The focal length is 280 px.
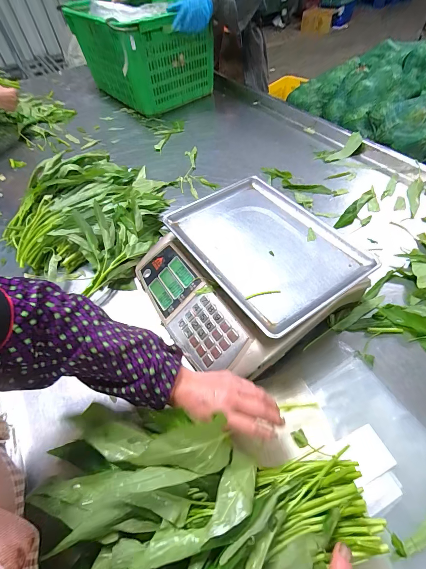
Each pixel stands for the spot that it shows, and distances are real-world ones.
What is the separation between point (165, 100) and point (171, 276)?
909 mm

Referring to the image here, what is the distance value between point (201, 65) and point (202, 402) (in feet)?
4.428

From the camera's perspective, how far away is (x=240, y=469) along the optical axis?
13.42 inches

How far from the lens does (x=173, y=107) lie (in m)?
1.164

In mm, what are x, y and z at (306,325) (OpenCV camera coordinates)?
(149, 66, 447)

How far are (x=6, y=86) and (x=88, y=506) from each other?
50.43 inches

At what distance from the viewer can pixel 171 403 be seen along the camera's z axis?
361mm

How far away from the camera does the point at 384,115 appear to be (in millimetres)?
1584

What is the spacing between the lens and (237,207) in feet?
1.929

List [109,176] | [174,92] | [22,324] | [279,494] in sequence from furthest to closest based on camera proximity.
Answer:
1. [174,92]
2. [109,176]
3. [279,494]
4. [22,324]

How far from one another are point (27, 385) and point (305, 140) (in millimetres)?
996

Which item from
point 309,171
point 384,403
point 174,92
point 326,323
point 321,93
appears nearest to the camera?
point 384,403

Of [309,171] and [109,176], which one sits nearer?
[109,176]

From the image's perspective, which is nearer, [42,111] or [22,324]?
[22,324]

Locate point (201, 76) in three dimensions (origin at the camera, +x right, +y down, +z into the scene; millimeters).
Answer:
(-49, -894, 1204)

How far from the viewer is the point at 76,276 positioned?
0.636 m

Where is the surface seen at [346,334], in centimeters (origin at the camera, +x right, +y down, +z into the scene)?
(24.4, 9.2, 51.3)

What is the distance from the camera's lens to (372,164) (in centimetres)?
82.8

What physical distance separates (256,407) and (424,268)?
1.584 feet

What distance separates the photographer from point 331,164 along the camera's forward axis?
83.8cm

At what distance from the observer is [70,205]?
0.660 metres

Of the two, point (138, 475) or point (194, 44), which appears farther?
point (194, 44)

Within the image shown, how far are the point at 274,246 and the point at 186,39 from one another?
111.3 centimetres
